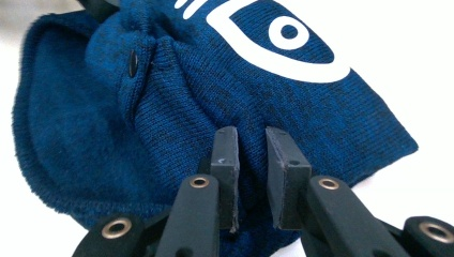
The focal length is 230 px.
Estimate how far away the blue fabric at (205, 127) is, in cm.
11.6
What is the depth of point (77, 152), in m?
0.110
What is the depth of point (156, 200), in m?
0.096
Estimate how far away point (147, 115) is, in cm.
10.2
